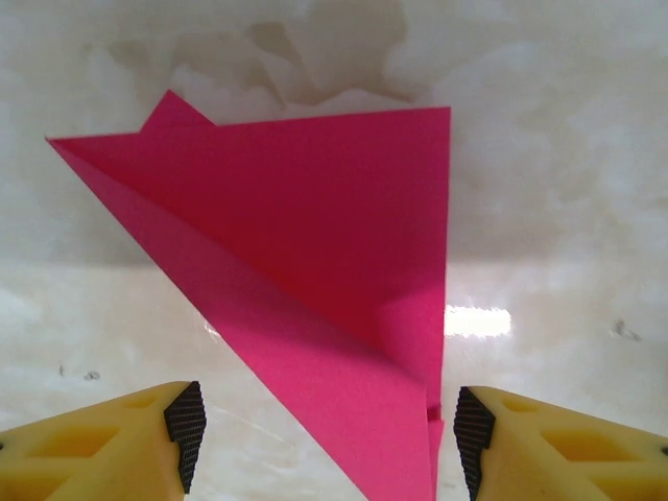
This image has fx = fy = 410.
Query: Up or down relative to the camera picture to get the arm pointing at the paper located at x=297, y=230? Tell me briefly.
Result: The gripper should go up.
Query: What forward distance along the gripper's axis separates the fingertips from the paper? Tell me briefly.
Result: Approximately 0.039m.
Query: How far to the side of the end effector does the paper lie? Tell me briefly.
Result: 0.009m to the left.
